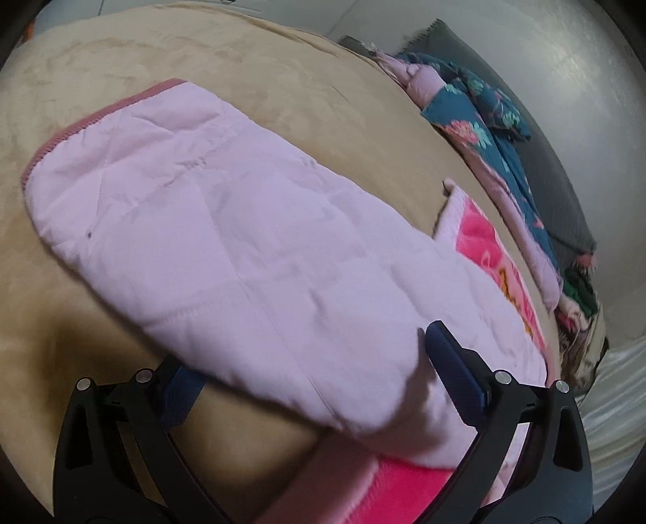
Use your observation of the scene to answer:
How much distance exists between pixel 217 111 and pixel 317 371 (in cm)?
16.9

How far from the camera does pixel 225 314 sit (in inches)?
2.98

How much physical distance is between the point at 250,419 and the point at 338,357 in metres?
0.050

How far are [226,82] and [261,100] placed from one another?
1.78 inches

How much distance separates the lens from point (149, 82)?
13.7 centimetres

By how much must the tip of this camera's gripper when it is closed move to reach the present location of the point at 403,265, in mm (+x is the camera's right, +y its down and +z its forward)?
(48, -29, 13)

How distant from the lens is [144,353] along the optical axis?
0.077 m

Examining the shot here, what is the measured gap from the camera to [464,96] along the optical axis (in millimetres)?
876

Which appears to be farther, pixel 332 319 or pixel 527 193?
pixel 527 193

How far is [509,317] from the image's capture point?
19.5cm

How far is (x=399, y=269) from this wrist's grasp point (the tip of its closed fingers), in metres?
0.053

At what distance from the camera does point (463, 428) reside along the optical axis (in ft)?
0.294

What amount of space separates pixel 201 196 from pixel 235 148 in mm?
48

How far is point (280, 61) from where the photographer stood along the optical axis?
1.011ft

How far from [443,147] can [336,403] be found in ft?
2.884

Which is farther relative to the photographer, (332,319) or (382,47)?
(382,47)

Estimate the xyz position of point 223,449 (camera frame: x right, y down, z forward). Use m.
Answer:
(-0.041, 0.081, 0.074)

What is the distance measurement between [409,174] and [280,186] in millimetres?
272

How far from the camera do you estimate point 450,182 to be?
1.413 feet

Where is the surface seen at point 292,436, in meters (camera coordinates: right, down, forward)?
(-0.014, 0.083, 0.092)

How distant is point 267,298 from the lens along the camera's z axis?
0.087 meters

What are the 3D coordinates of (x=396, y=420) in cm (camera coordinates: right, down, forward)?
(3.1, 6.9, 8.4)

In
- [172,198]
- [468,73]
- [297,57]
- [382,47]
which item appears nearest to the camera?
[172,198]

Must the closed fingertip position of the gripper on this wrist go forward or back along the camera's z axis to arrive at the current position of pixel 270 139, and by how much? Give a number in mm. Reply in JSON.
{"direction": "forward", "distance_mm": 21}

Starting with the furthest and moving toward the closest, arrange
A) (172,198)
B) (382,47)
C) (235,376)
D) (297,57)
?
(382,47) → (297,57) → (172,198) → (235,376)

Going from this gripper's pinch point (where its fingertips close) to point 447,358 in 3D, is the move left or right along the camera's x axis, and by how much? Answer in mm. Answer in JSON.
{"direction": "right", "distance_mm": 51}
